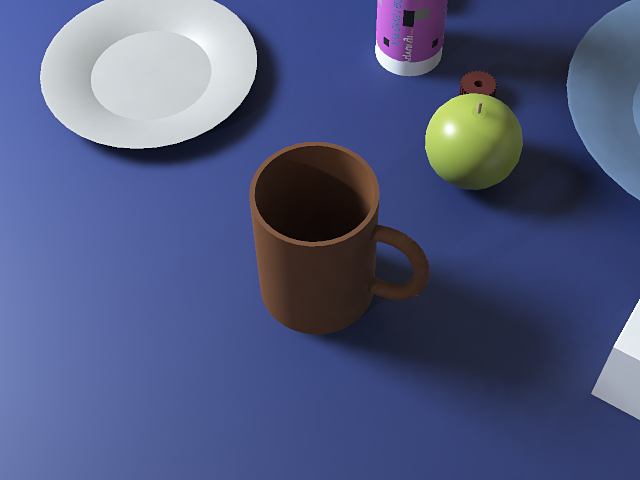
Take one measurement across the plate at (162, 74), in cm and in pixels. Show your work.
Real span ≈ 16.0 cm
Endpoints: (40, 74), (254, 74)
Apparent span = 254 − 40 = 214 px
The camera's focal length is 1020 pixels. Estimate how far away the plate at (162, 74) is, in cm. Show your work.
Distance from the camera = focal length × real span / apparent span = 1020 × 16.0 / 214 = 76.3 cm
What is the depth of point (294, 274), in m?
0.597
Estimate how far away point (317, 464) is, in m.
0.604
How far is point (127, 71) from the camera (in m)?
0.778
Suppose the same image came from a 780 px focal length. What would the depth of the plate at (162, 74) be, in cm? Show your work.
Distance from the camera = focal length × real span / apparent span = 780 × 16.0 / 214 = 58.3 cm
